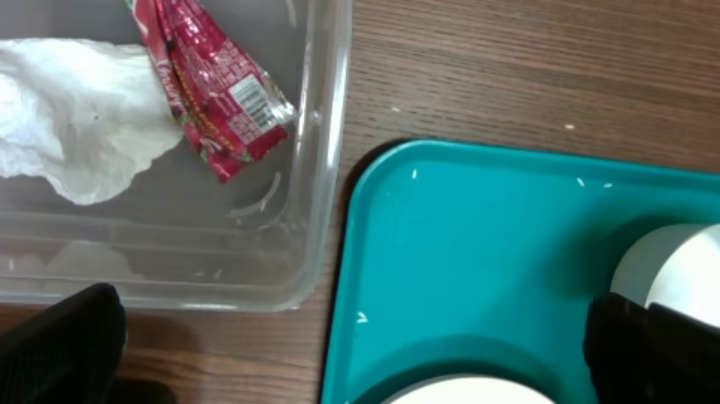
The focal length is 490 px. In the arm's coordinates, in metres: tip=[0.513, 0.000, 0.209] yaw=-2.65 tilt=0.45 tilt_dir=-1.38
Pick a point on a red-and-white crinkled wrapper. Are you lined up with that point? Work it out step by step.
Red-and-white crinkled wrapper: pixel (233, 111)
Going straight down, the gripper lands at: (315, 213)
Gap right in the picture ≈ -0.043 m
Gap up in the picture ≈ 0.045 m
Picture right, in the arm's axes = (cos(yaw), sin(yaw)) = (cos(-2.65), sin(-2.65)) = (-0.882, -0.472)
Picture up, in the arm's axes = (-sin(yaw), cos(yaw)) = (0.472, -0.882)
Move = gap right × picture right + gap up × picture up = -0.043 × (-0.882, -0.472) + 0.045 × (0.472, -0.882) = (0.059, -0.019) m
Target = tip + move = (0.513, 0.000) + (0.059, -0.019) = (0.572, -0.019) m
Distance to move = √(0.059² + (-0.019)²) = 0.062 m
Lined up (within 0.02 m)? 0.062 ≥ 0.02, so no
